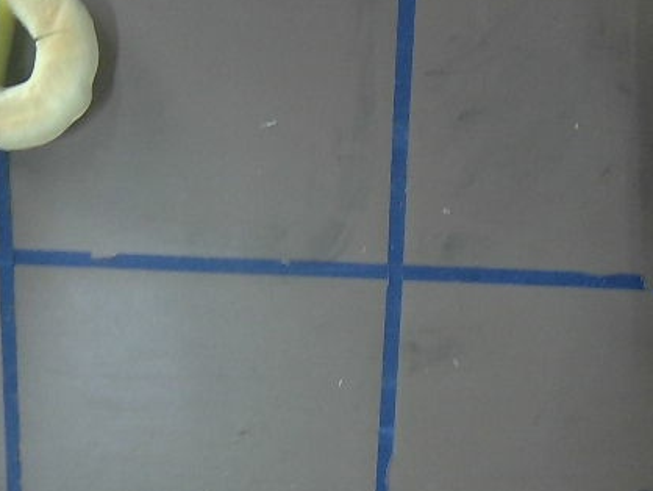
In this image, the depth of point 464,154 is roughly 43 cm.
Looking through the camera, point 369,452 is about 47 cm away.
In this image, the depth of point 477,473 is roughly 47 cm.
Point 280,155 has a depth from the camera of 44 cm.
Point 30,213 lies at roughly 46 cm from the camera.
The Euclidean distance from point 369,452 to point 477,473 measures 7 cm.
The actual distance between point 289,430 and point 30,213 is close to 21 cm.
